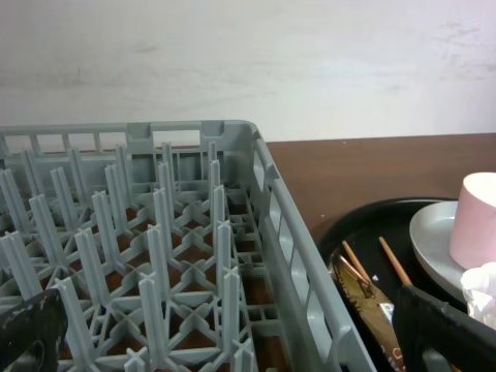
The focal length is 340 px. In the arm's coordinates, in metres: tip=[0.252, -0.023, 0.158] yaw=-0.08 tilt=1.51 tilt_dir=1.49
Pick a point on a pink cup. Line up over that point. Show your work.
Pink cup: pixel (483, 236)
Going straight down, the gripper lands: below the picture
Error right in the picture ~ 0.232 m
Error up in the picture ~ 0.175 m
Picture right, in the arm's axes = (cos(yaw), sin(yaw)) = (cos(-0.08), sin(-0.08)) = (0.997, -0.080)
Picture up, in the arm's axes = (-sin(yaw), cos(yaw)) = (0.080, 0.997)
Move = error right * picture right + error up * picture up = 0.232 * (0.997, -0.080) + 0.175 * (0.080, 0.997) = (0.245, 0.156) m
New position = tip + move = (0.252, -0.023) + (0.245, 0.156) = (0.497, 0.133) m
Length of the move = sqrt(0.245**2 + 0.156**2) = 0.290 m
Lined up before the move (within 0.02 m)? 0.290 >= 0.02, so no
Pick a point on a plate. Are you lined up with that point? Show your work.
Plate: pixel (432, 222)
Going straight down, the gripper lands: below the picture
Error right in the picture ~ 0.236 m
Error up in the picture ~ 0.250 m
Picture right, in the arm's axes = (cos(yaw), sin(yaw)) = (cos(-0.08), sin(-0.08)) = (0.997, -0.080)
Picture up, in the arm's axes = (-sin(yaw), cos(yaw)) = (0.080, 0.997)
Move = error right * picture right + error up * picture up = 0.236 * (0.997, -0.080) + 0.250 * (0.080, 0.997) = (0.255, 0.230) m
New position = tip + move = (0.252, -0.023) + (0.255, 0.230) = (0.507, 0.207) m
Length of the move = sqrt(0.255**2 + 0.230**2) = 0.343 m
Lined up (within 0.02 m)? 0.343 >= 0.02, so no
